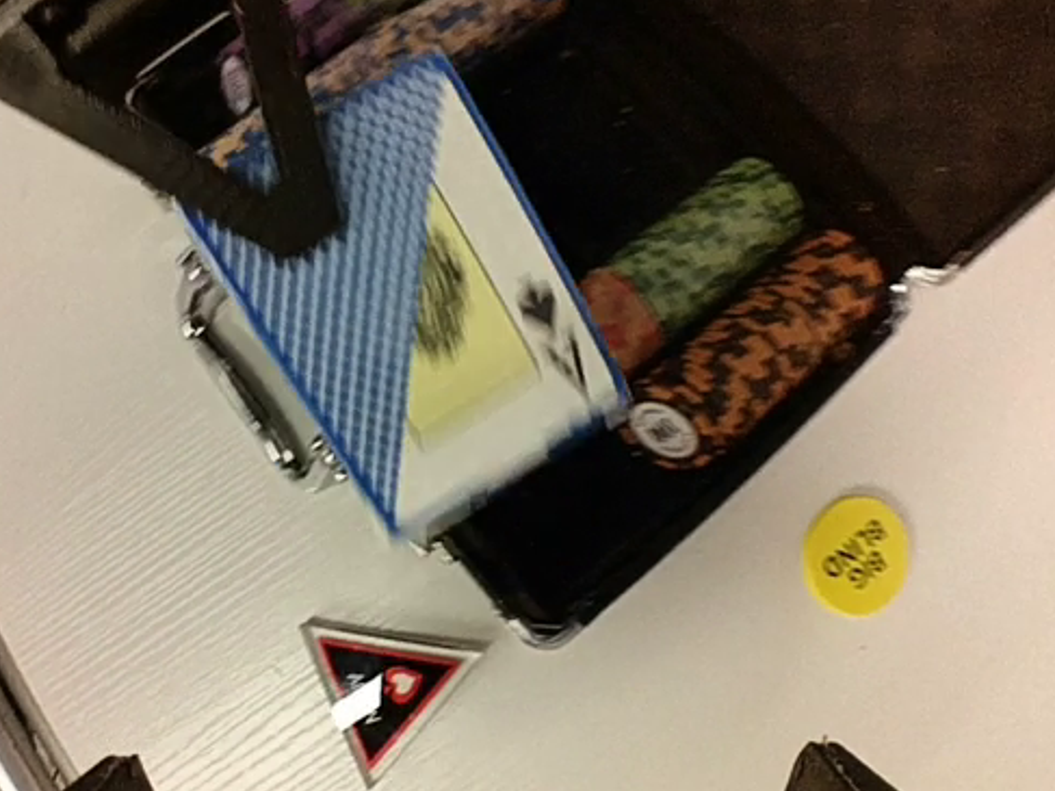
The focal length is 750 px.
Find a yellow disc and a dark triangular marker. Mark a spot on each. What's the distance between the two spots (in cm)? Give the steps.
Yellow disc: pixel (856, 540), depth ~ 27.9 cm
Dark triangular marker: pixel (388, 681), depth ~ 27.2 cm
Offset in the image plane ~ 19.8 cm
Depth offset = 27.9 - 27.2 = 0.7 cm
Straight-line distance = sqrt(offset in the image plane**2 + depth offset**2) = sqrt(19.8**2 + 0.7**2) = 19.8 cm
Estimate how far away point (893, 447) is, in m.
0.290
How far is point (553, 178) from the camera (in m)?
0.303
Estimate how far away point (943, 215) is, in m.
0.254
